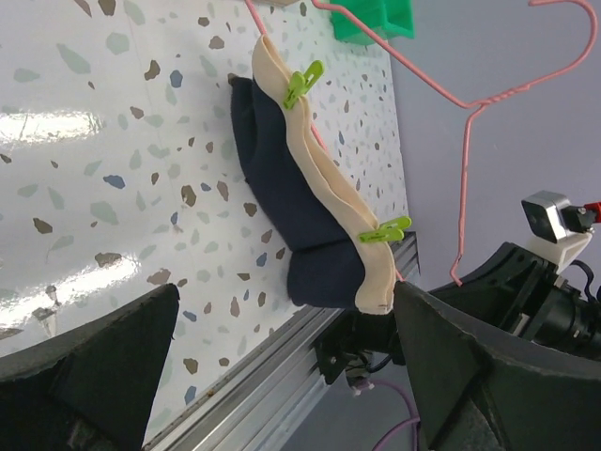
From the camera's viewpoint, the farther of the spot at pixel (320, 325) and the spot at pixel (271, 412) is the spot at pixel (320, 325).
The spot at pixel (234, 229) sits 36cm from the camera.
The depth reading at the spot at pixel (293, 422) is 43cm.
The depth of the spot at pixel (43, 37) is 23cm.
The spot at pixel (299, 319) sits 45cm from the camera.
